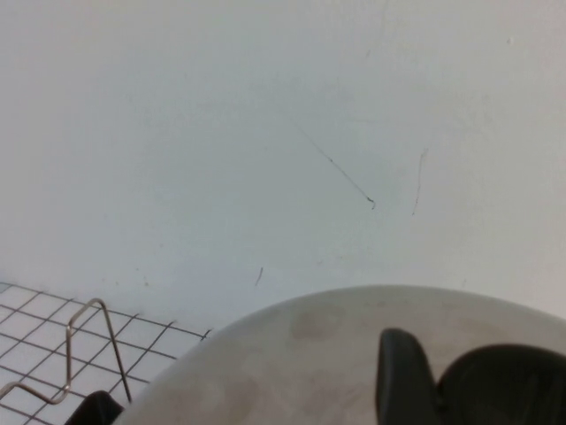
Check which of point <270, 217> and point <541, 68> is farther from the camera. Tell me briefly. Of point <270, 217> and point <541, 68>, the more remote from the camera is point <270, 217>.
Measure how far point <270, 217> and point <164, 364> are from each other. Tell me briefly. The segment joining point <270, 217> and point <164, 364> has a length of 0.227 m.
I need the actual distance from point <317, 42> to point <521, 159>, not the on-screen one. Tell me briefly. A straight line from point <317, 42> to point <521, 159> would be 0.185 m long.
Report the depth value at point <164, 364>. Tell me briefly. The distance between the lens and point <164, 364> is 0.617 m.
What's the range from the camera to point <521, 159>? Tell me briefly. In camera coordinates, point <521, 159> has a depth of 0.413 m.
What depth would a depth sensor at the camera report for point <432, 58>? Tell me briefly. Along the camera's viewing axis, point <432, 58> is 0.406 m out.
